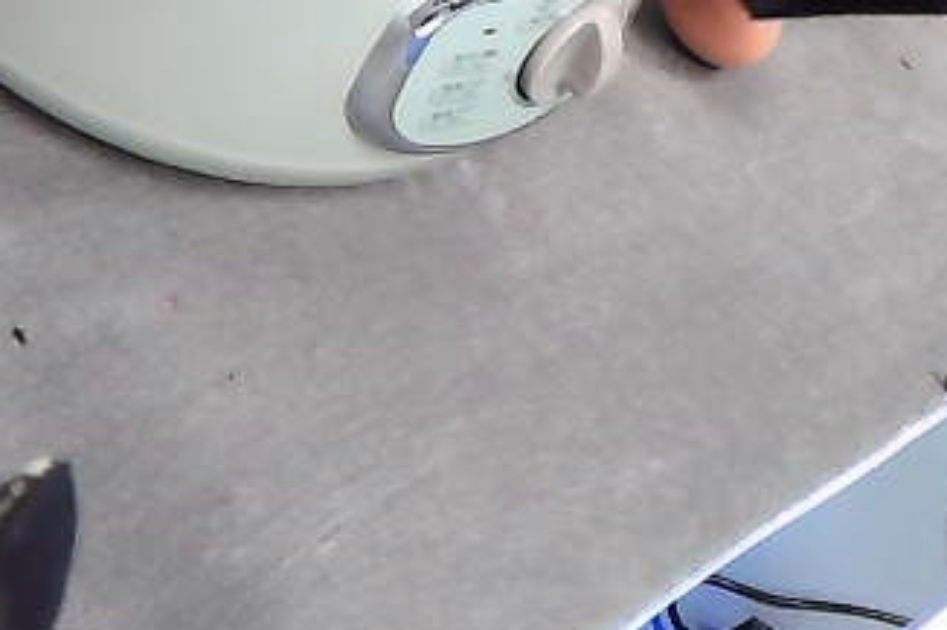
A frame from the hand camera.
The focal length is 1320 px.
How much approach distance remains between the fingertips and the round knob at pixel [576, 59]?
It's 25.3 cm.
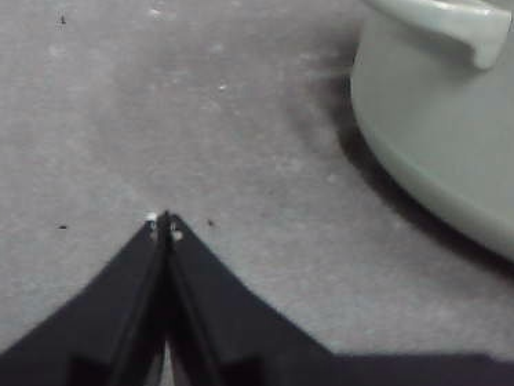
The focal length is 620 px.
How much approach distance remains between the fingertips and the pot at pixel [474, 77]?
It's 12.6 cm.
